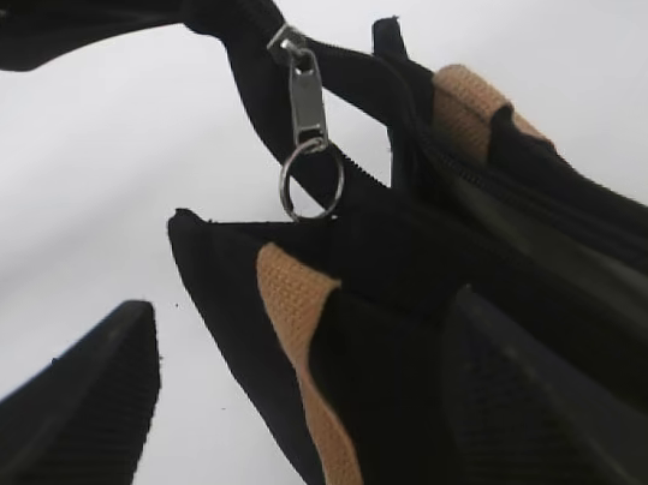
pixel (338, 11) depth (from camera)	0.492m
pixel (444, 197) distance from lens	0.174m
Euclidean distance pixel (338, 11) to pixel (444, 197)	0.367m
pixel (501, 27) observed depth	0.433m
